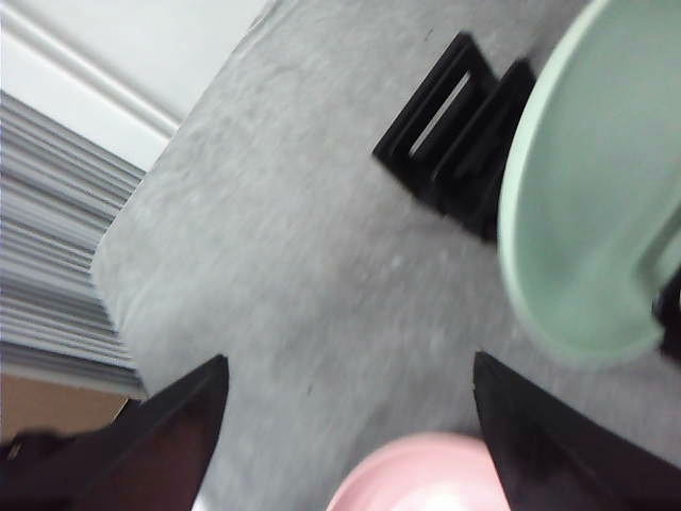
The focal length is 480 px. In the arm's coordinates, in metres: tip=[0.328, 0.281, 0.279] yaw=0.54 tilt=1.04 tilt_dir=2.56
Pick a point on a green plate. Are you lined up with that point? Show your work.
Green plate: at (585, 213)
Where the gripper would land, going straight down: (582, 466)
Offset right in the image ≈ 0.050 m
Offset up in the image ≈ 0.103 m
Image right, in the arm's axes = (cos(yaw), sin(yaw)) = (cos(0.54), sin(0.54)) = (0.858, 0.514)
Image up, in the arm's axes = (-sin(yaw), cos(yaw)) = (-0.514, 0.858)
Move = offset right * image right + offset up * image up = 0.050 * (0.858, 0.514) + 0.103 * (-0.514, 0.858) = (-0.010, 0.114) m
New position = tip + move = (0.328, 0.281) + (-0.010, 0.114) = (0.318, 0.395) m
Length of the move = sqrt((-0.010)^2 + 0.114^2) = 0.114 m
Lined up (within 0.02 m)? 0.114 >= 0.02, so no
